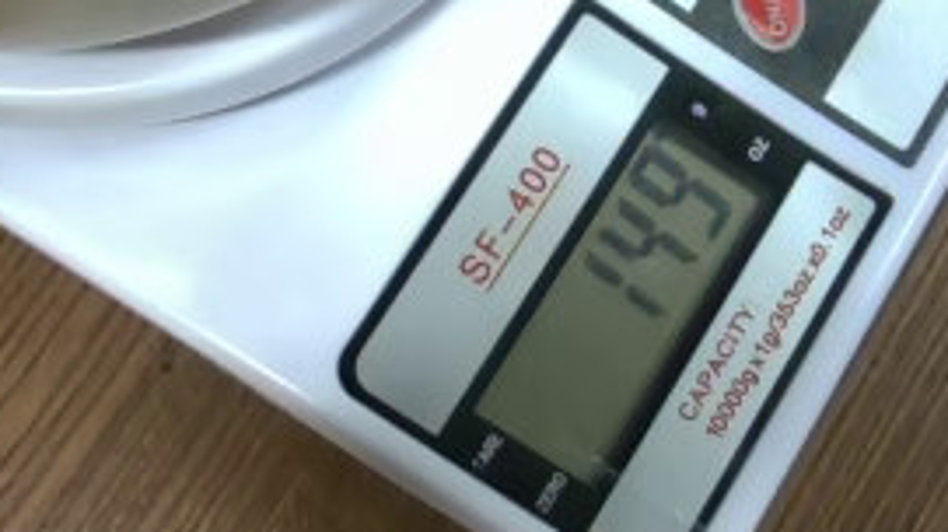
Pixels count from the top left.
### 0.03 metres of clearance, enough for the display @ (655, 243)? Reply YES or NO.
YES

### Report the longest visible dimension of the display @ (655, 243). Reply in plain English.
I'd put the display @ (655, 243) at 0.050 metres.

